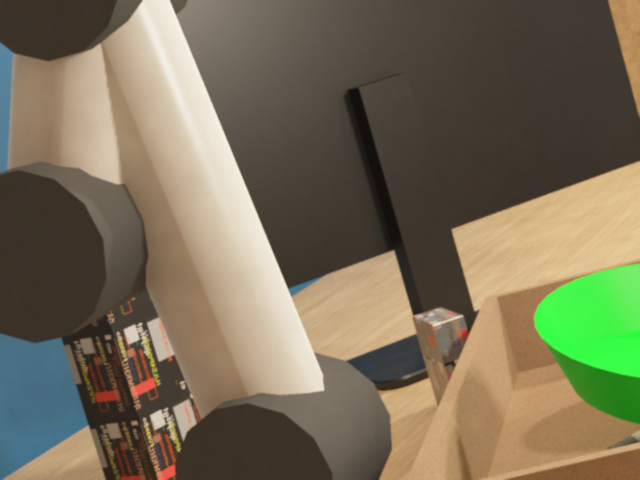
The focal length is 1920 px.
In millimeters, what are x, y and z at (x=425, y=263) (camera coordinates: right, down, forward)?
(104, 23, 1882)

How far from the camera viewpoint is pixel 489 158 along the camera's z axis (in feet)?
6.377

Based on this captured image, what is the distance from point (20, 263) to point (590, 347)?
17.38 inches

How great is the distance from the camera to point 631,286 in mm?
1430

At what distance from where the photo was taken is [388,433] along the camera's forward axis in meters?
1.288

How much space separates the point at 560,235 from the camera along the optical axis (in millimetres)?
2423

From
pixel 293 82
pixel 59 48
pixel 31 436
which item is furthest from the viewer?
pixel 31 436

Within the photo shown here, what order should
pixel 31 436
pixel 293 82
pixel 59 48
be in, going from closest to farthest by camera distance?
pixel 59 48
pixel 293 82
pixel 31 436

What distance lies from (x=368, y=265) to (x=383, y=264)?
0.119 ft

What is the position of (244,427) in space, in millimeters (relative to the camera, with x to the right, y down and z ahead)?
(-47, 117, 1197)

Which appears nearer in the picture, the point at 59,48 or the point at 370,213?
the point at 59,48

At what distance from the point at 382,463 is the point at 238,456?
0.408 feet

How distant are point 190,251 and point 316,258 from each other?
2.172ft

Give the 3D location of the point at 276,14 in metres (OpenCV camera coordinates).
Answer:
(-0.042, -0.217, 1.845)

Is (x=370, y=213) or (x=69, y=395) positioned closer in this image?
(x=370, y=213)

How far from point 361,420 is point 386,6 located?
0.734 metres

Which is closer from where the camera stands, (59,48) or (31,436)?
(59,48)

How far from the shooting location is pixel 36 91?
1195 mm

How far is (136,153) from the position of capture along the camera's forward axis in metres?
1.201

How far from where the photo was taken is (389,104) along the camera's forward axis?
1866 millimetres

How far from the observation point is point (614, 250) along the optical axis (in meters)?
2.208

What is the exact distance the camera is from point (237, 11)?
1.828 meters

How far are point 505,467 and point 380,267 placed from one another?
3.843 ft
